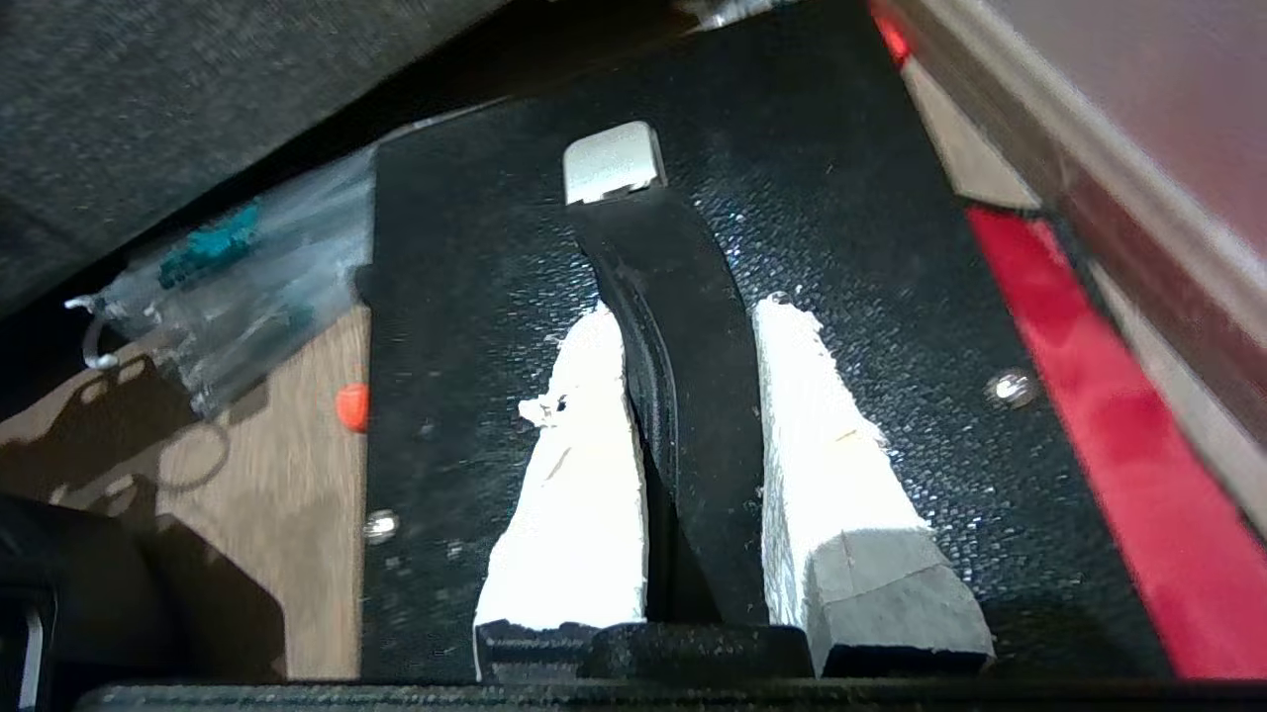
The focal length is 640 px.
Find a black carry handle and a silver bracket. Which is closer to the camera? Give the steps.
Black carry handle: at (673, 325), depth ≈ 11.7 cm
Silver bracket: at (610, 164), depth ≈ 14.0 cm
Comparison: 11.7 < 14.0
Closer to the camera: black carry handle
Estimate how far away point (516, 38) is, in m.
0.559
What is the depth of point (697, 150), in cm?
14.1
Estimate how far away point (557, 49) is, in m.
0.548
